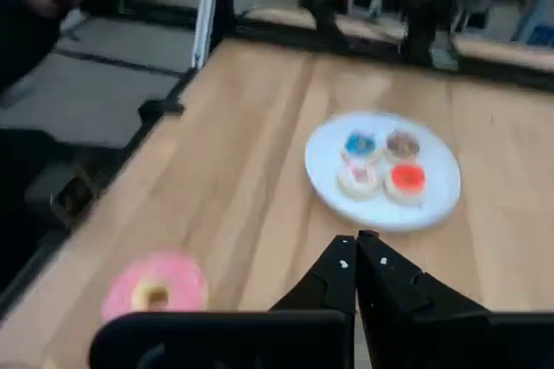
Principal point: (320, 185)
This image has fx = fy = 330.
Estimate the position of the donut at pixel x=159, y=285 with respect to the gripper's fingertips: three numbers x, y, z in mm, camera axes x forward, y right, z up. Answer: (172, -148, -66)
